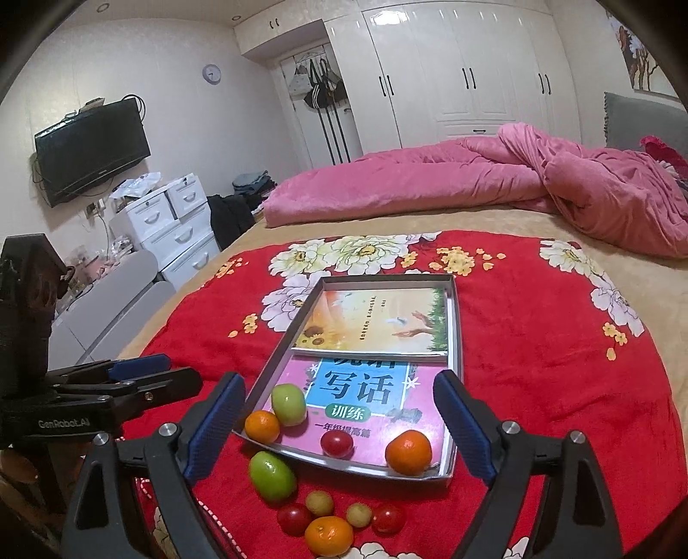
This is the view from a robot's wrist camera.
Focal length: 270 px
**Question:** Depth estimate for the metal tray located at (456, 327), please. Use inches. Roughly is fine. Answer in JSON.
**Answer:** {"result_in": 12}

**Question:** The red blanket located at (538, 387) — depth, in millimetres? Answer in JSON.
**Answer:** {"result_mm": 216}

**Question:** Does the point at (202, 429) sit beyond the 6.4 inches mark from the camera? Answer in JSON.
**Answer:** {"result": false}

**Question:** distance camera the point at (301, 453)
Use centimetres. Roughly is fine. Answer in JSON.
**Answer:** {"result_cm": 24}

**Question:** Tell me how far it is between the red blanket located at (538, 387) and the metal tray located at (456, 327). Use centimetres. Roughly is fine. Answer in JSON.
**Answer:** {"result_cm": 13}

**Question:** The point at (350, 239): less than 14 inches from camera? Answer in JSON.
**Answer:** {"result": false}

